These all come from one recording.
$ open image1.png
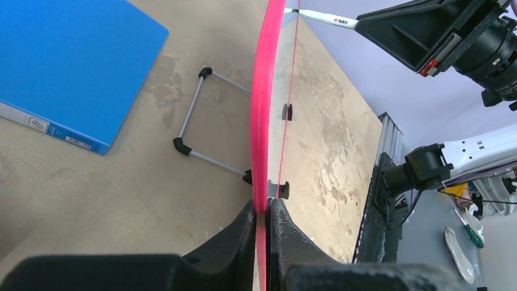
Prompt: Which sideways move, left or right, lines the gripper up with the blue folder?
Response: left

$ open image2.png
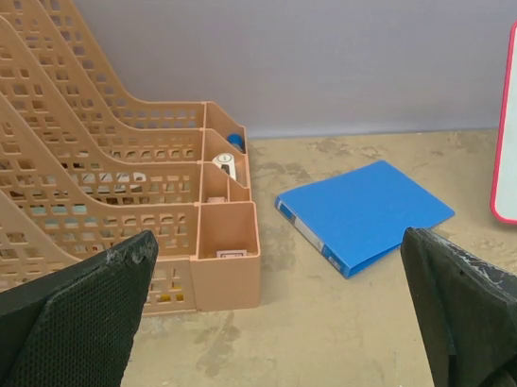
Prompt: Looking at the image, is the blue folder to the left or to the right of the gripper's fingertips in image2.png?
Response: right

